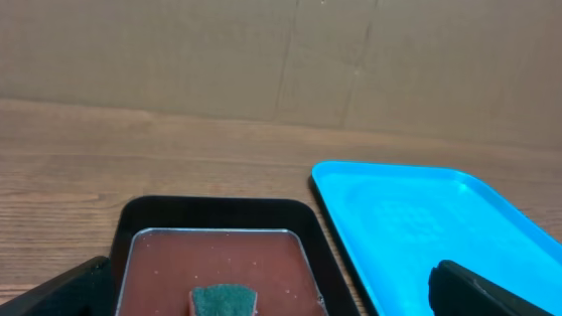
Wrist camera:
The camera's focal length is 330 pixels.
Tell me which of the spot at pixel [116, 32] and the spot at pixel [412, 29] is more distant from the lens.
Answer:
Checking the spot at pixel [116, 32] against the spot at pixel [412, 29], the farther from the camera turns out to be the spot at pixel [412, 29].
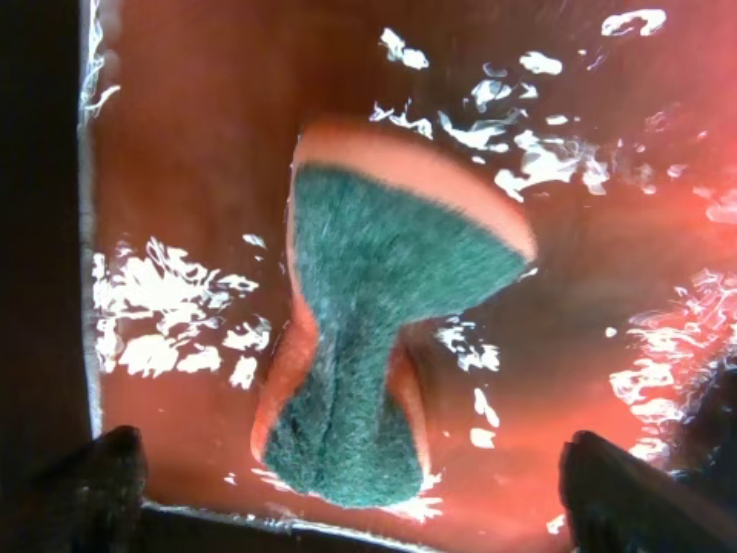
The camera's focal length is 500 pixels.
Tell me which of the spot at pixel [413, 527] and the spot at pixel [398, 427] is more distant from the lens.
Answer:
Checking the spot at pixel [413, 527] against the spot at pixel [398, 427], the farther from the camera turns out to be the spot at pixel [413, 527].
